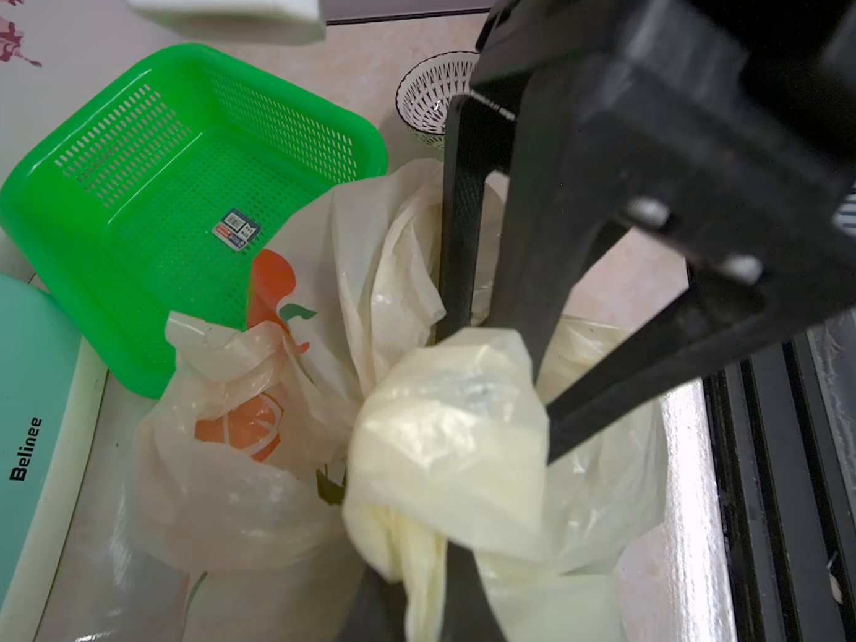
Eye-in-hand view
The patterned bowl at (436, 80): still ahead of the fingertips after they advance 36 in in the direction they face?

No.

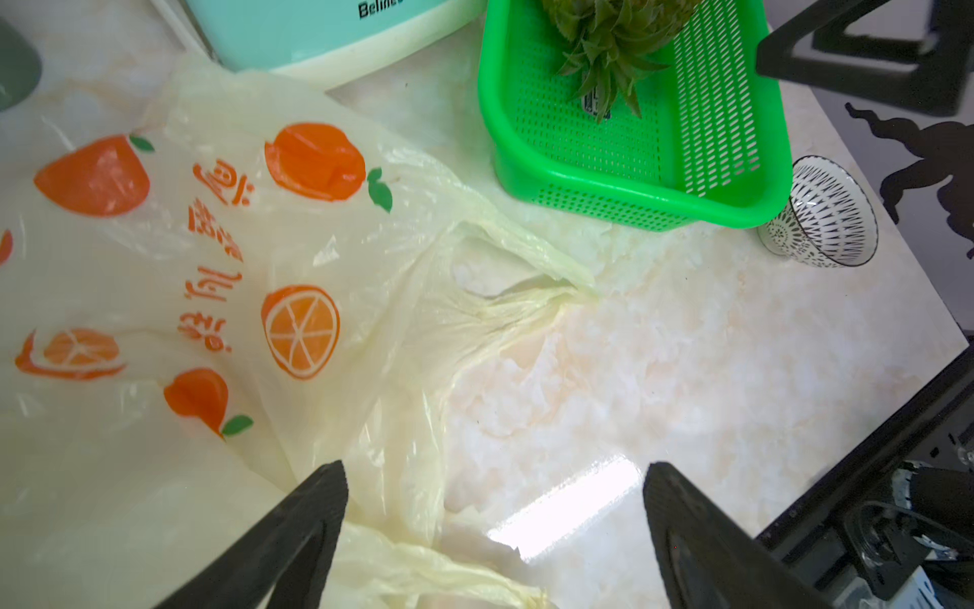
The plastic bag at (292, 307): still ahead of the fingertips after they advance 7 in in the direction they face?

No.

